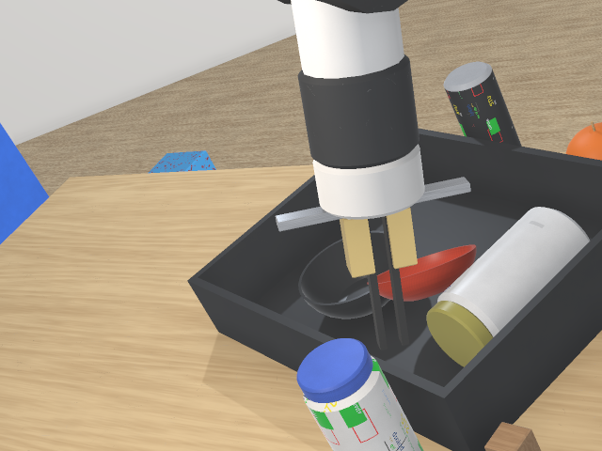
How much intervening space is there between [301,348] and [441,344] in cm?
13.5

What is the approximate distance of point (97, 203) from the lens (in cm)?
161.5

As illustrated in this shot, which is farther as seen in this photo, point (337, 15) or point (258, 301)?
point (258, 301)

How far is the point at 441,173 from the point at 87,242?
0.552 m

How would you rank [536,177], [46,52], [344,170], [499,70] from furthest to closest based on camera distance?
[46,52]
[499,70]
[536,177]
[344,170]

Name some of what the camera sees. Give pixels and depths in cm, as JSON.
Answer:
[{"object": "bowl", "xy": [430, 277], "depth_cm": 95.4}]

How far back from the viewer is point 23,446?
3.855 ft

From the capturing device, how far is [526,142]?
2.924 m

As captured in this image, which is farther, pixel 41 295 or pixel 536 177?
pixel 41 295

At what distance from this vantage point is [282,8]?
13.978ft

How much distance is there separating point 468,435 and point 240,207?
2.019ft

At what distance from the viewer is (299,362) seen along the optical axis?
1.051 m

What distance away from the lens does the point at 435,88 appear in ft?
11.193

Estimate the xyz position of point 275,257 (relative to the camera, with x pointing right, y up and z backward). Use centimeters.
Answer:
(-2.9, -3.6, -121.0)

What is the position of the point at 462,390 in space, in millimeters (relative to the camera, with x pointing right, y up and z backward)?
(126, -129, -852)

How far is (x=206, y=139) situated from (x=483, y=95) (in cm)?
278.1

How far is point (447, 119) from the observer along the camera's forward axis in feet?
10.545

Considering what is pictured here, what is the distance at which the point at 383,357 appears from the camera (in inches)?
40.65
